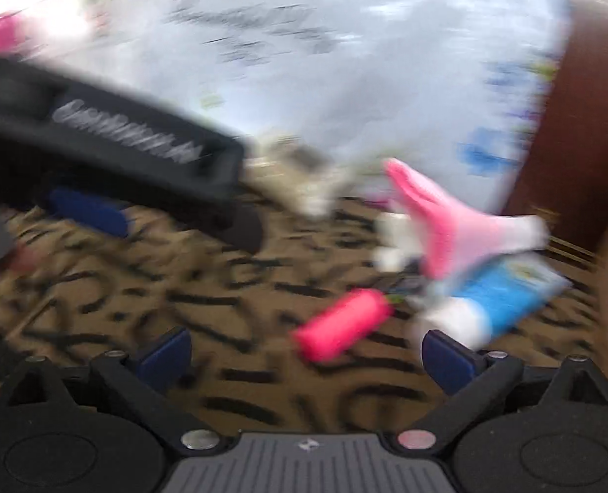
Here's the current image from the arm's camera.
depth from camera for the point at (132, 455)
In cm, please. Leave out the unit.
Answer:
4.9
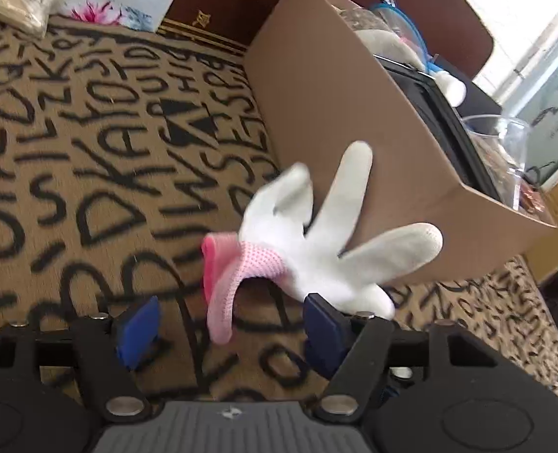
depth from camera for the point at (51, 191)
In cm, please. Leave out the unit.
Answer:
15.5
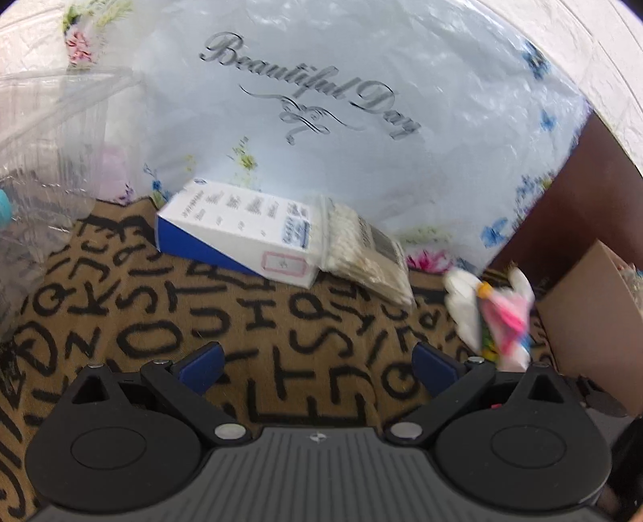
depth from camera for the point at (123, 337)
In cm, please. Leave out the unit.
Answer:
14.0
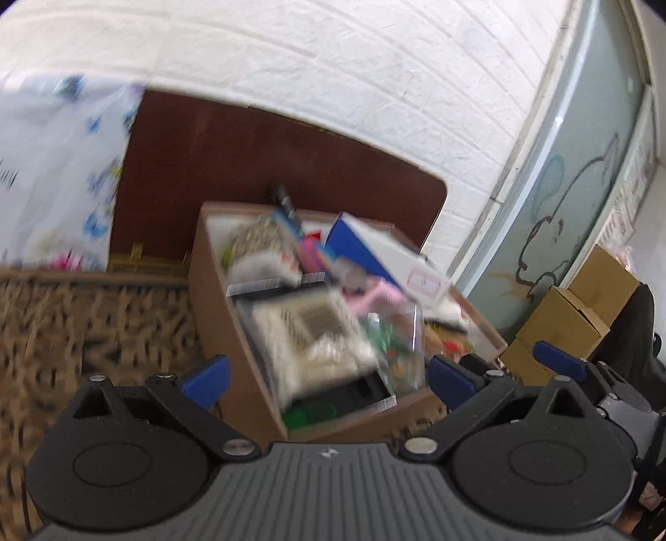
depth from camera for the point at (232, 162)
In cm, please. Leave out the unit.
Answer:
33.2
